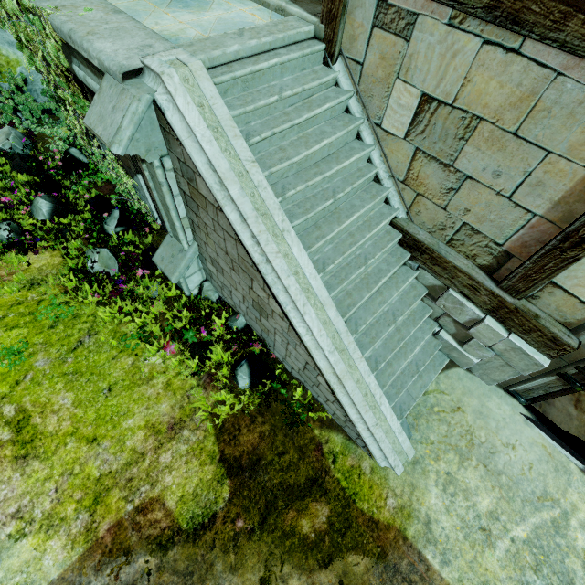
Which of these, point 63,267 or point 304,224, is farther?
point 63,267

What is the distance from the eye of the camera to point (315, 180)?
394 cm

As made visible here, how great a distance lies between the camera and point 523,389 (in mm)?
4973

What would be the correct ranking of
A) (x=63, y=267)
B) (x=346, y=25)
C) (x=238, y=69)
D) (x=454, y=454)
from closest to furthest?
(x=238, y=69), (x=346, y=25), (x=454, y=454), (x=63, y=267)

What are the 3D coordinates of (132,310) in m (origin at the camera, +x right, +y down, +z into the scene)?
(-2.99, 0.33, 5.46)

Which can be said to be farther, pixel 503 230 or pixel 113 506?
pixel 113 506

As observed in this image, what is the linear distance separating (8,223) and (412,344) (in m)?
7.83

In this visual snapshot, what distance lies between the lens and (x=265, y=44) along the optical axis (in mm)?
3654

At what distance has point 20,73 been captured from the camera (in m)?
7.44

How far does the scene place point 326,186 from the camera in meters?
4.18

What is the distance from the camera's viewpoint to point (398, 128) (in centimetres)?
407

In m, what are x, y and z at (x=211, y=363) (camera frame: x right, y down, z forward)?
(-1.39, 1.21, 5.02)

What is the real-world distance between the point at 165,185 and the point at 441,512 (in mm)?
6139

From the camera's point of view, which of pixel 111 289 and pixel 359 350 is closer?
pixel 359 350

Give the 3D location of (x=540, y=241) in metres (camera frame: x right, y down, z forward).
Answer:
(3.05, -0.62, 3.60)

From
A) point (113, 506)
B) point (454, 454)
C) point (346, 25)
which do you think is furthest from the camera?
point (454, 454)

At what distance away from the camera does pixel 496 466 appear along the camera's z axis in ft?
15.6

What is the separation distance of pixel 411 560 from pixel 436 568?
1.13 ft

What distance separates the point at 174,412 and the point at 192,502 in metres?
1.30

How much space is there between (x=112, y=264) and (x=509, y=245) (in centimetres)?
679

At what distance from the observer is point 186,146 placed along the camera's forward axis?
315 centimetres

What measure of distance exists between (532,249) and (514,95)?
5.92 ft

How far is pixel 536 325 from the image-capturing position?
402 cm
